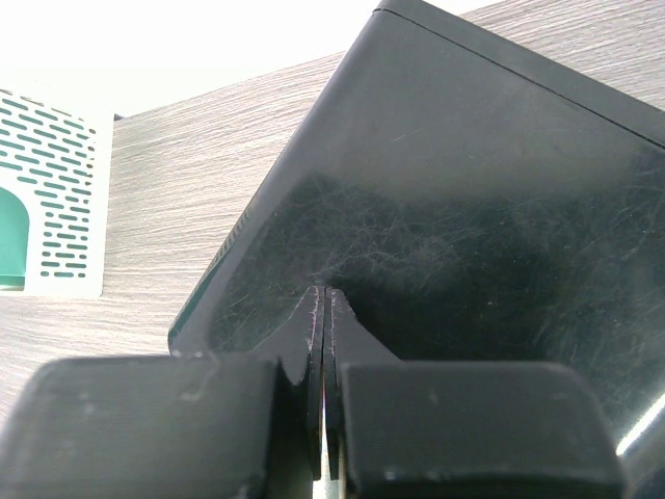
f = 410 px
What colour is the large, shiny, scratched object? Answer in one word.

Black

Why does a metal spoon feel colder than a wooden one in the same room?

Metal conducts heat away from your hand faster than wood does.

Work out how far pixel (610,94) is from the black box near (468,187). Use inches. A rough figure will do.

2 inches.

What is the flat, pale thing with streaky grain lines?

a wood-grain surface

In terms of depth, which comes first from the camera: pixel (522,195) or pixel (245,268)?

Pixel (522,195).

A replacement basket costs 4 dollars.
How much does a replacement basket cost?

4 dollars

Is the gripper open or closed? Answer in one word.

Closed

